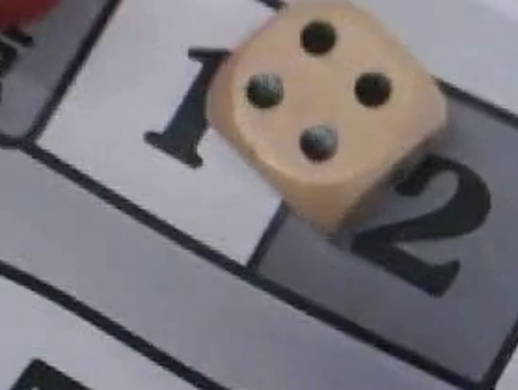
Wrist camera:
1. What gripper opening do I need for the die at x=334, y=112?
2.9 cm
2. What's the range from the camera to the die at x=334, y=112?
13.6 cm
